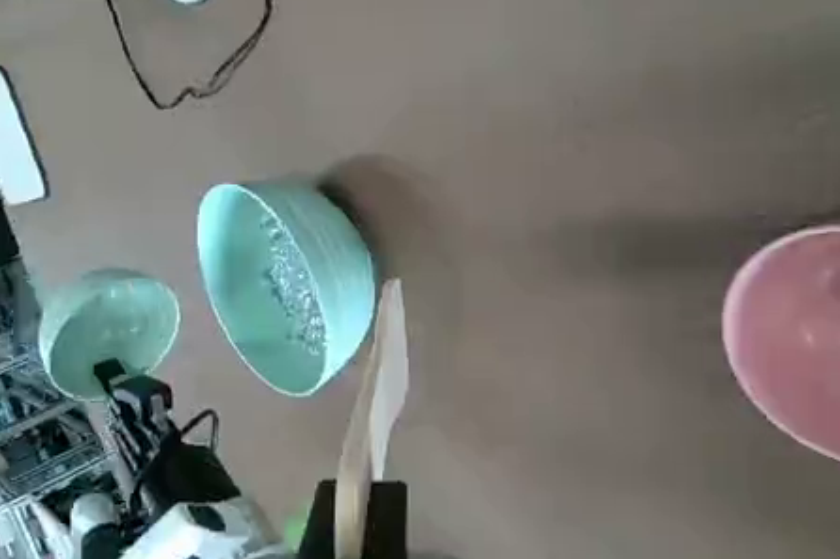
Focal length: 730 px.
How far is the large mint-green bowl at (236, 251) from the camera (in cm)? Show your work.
Real size ≈ 19.4 cm
Edge pixels: (286, 183), (286, 392)
Size in pixels = 392 − 183 = 209 px
Depth = focal length × real size / size in pixels = 730 × 19.4 / 209 = 67.8 cm
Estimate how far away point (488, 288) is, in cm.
56.8
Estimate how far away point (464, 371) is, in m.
0.624
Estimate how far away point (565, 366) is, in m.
0.536
